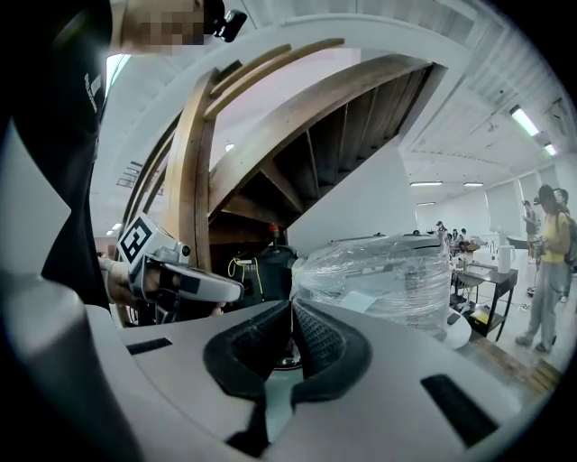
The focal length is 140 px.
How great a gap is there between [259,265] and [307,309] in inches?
36.97

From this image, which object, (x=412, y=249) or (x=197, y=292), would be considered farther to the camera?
(x=412, y=249)

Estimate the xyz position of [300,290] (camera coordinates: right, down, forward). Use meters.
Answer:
(0.033, 0.221, 0.487)

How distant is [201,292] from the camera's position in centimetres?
13.3

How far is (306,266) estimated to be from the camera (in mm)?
511

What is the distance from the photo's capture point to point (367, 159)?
164.1cm

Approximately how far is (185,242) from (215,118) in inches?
27.18

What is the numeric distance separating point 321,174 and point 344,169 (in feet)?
1.694

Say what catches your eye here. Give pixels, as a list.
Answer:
- yellow cable (259,281)

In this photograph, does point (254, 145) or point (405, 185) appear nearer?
point (254, 145)

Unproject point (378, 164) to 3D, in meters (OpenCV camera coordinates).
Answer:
(1.224, -0.946, 1.631)

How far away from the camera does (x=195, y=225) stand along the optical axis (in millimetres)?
500

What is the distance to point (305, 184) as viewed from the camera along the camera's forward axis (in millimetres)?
1226

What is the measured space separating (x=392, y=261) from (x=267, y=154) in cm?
62.4

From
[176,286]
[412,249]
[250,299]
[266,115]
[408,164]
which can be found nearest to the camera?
[176,286]

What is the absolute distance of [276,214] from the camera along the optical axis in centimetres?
144.0

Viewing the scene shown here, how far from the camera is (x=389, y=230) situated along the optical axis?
1.632m

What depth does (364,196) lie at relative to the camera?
168.4 cm
